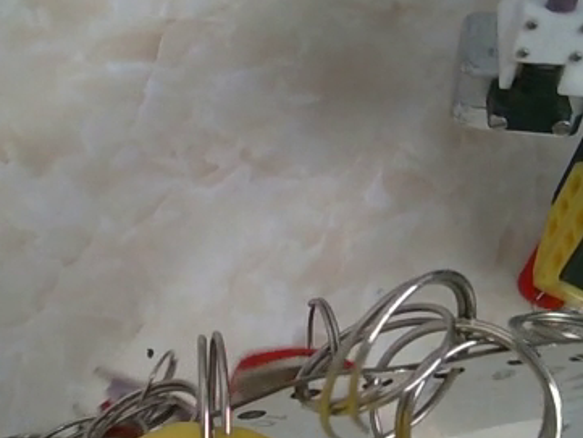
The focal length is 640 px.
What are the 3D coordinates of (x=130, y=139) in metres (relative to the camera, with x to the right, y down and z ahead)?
(-0.080, -0.039, 0.310)

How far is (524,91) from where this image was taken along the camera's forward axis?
0.205 meters

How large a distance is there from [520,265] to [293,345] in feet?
0.375

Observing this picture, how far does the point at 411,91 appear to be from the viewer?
0.348m

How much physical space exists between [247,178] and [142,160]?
0.052m

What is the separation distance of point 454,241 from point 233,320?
0.111 meters

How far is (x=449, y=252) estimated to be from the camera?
30.6 centimetres

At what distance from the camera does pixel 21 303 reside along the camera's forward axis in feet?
0.865

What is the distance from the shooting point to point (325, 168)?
31.8 cm

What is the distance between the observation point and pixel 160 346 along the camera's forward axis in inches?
10.43

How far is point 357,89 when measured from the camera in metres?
0.343

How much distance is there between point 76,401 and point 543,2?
0.218 metres

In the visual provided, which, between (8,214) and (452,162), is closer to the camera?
(8,214)

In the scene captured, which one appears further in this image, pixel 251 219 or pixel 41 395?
pixel 251 219

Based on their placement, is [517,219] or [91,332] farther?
[517,219]

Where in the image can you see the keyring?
[457,400]

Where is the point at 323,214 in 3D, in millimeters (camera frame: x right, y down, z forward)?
(14, -2, 306)

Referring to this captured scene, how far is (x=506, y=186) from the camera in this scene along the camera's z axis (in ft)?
1.076
